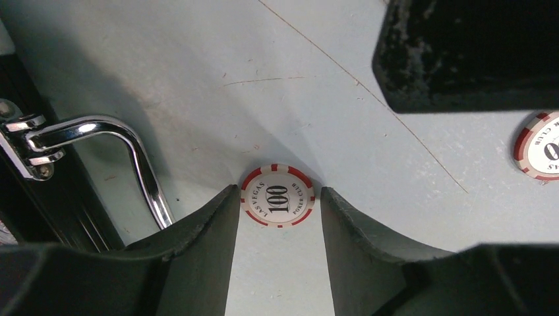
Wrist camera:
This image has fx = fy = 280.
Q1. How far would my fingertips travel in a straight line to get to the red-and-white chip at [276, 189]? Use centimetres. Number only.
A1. 0.2

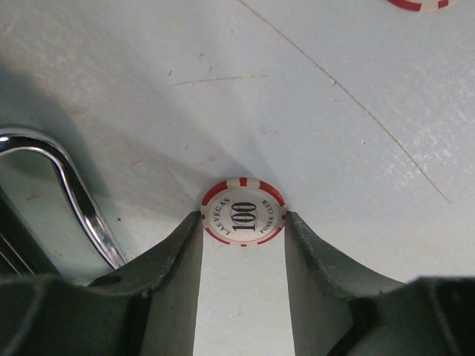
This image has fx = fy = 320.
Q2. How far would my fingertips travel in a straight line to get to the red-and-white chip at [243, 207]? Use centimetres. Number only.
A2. 0.6

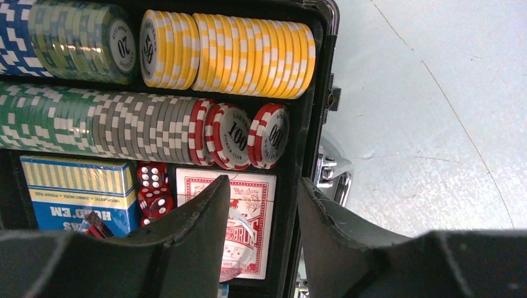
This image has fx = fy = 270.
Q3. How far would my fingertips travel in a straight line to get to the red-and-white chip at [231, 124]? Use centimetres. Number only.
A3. 3.7

